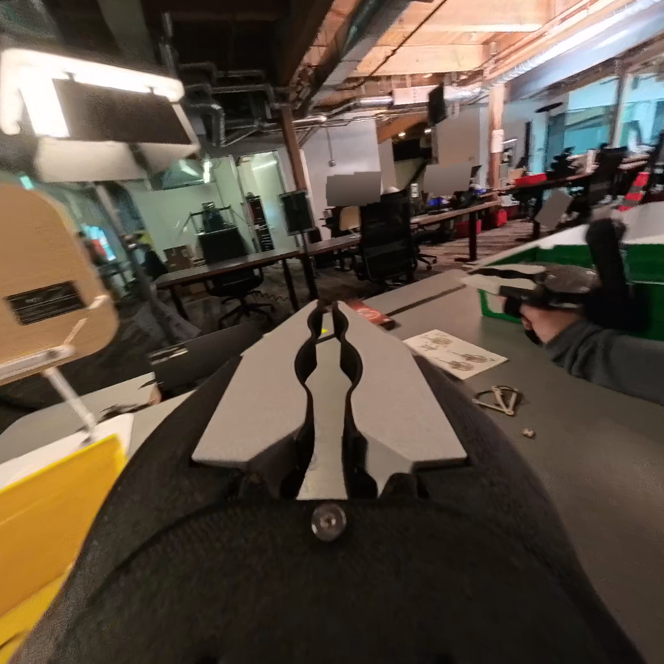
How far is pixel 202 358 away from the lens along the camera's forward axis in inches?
25.23

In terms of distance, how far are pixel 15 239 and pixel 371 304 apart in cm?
67.4

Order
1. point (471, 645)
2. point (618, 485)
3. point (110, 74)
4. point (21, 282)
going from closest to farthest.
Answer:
point (471, 645) → point (618, 485) → point (21, 282) → point (110, 74)

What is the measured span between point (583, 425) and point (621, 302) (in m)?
0.157

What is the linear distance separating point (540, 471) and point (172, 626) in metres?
0.325

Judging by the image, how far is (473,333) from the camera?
52.6 cm

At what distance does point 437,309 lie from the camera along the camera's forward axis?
66.5cm

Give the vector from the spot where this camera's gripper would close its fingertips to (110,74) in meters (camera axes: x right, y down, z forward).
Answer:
(-0.313, -0.349, 0.242)

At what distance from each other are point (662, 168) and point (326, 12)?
4.015 metres

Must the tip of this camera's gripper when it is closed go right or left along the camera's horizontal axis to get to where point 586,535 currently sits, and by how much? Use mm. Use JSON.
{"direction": "right", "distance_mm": 192}

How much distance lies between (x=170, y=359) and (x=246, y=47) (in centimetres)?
504.9

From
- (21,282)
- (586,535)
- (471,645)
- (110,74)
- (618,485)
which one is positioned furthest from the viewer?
(110,74)

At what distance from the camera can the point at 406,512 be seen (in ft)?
0.169

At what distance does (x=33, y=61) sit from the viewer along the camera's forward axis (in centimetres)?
34.3

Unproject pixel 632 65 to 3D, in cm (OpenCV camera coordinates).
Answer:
(508.2, -450.3, 470.8)

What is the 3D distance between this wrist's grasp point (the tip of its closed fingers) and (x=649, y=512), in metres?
0.298

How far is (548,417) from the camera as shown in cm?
31.6

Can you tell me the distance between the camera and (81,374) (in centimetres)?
271.3

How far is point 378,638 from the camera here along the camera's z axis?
0.126 feet

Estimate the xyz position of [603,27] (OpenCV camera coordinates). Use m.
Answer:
(4.025, -4.517, 4.128)

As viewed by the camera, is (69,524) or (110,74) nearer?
(69,524)

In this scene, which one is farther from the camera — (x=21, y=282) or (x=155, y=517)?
(x=21, y=282)

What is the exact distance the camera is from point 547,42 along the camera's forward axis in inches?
183.11

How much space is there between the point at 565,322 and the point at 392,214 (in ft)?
6.827

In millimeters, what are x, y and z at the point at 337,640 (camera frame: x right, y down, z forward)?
(1, 42, 38)

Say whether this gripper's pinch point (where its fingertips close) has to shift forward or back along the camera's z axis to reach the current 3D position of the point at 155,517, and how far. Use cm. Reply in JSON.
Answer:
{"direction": "back", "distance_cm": 9.8}

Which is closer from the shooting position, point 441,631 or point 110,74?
point 441,631
